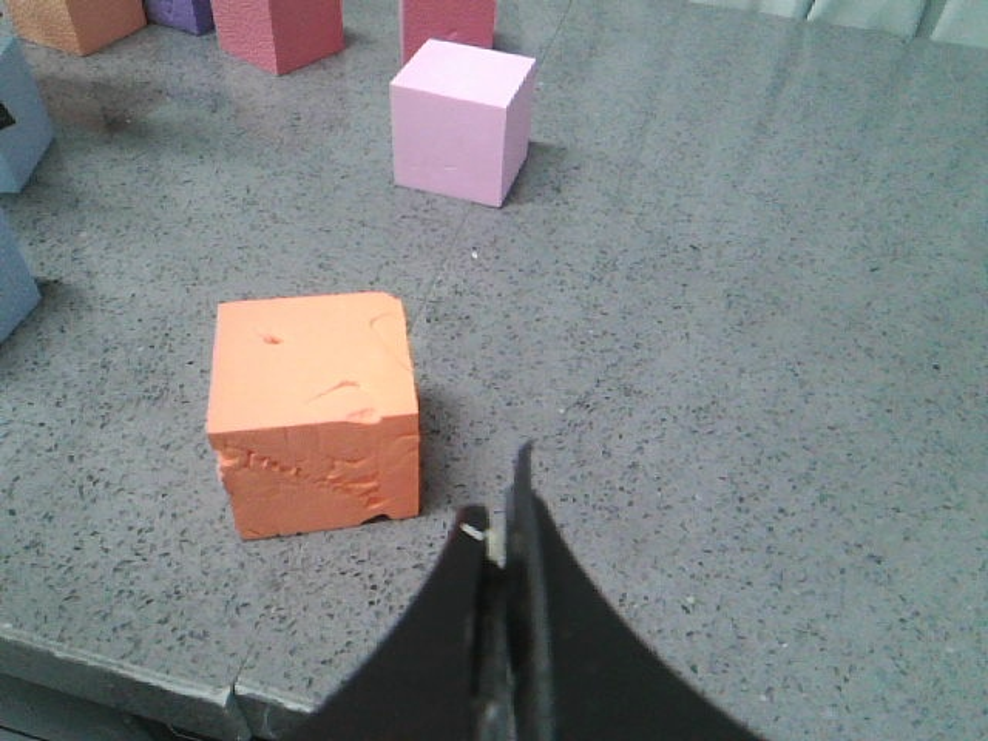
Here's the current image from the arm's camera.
Input: In the camera image, which one lacks the other on its right side: the orange cube located at x=81, y=27 or the block located at x=314, y=402? Format: JSON
Output: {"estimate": "the block"}
Input: Sweeping across the picture rightward, which of the orange cube located at x=81, y=27 or the block located at x=314, y=402 gets touched first? Format: JSON
Output: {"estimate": "the orange cube"}
